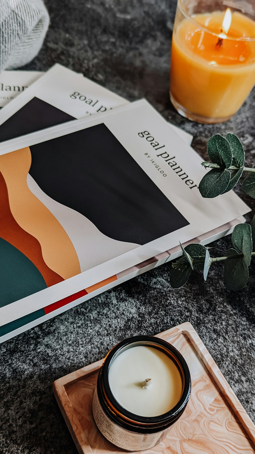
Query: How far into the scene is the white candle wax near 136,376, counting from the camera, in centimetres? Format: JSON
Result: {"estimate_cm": 37.7}
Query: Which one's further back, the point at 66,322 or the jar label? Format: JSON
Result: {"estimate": "point at 66,322"}
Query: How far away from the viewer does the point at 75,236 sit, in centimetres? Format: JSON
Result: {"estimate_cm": 49.8}
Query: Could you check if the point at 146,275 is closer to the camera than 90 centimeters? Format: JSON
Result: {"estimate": true}
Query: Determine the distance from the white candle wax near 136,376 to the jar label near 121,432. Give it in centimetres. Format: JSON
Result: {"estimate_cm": 4.1}
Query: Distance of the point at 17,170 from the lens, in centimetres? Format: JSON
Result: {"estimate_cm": 54.0}
